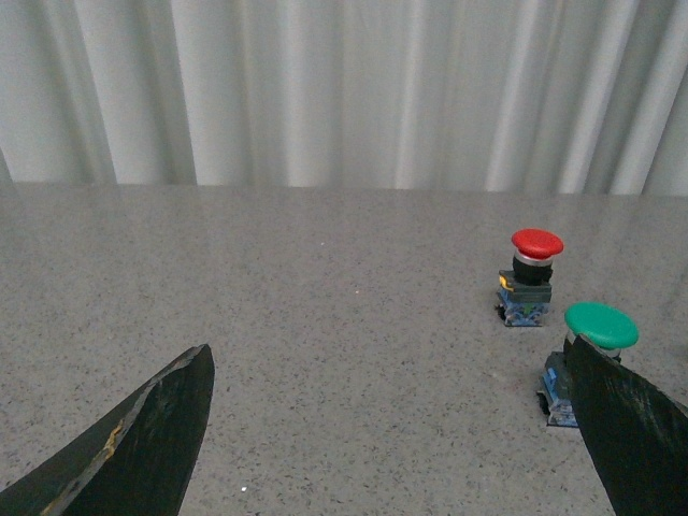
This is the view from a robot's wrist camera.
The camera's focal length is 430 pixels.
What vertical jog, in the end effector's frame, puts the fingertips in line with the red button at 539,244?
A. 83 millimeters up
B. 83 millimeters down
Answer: B. 83 millimeters down
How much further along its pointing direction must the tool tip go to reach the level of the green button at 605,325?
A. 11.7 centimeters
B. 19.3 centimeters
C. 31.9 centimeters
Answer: A. 11.7 centimeters
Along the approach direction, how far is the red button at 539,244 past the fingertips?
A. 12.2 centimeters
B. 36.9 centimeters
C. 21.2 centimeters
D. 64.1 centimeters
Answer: C. 21.2 centimeters
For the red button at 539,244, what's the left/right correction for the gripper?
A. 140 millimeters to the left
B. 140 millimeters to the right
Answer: B. 140 millimeters to the right
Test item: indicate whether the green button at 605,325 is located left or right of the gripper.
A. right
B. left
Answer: A. right
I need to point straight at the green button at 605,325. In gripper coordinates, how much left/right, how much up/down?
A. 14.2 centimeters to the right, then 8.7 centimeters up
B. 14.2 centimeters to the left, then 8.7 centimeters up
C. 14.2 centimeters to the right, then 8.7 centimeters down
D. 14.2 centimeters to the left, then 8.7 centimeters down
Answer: C. 14.2 centimeters to the right, then 8.7 centimeters down
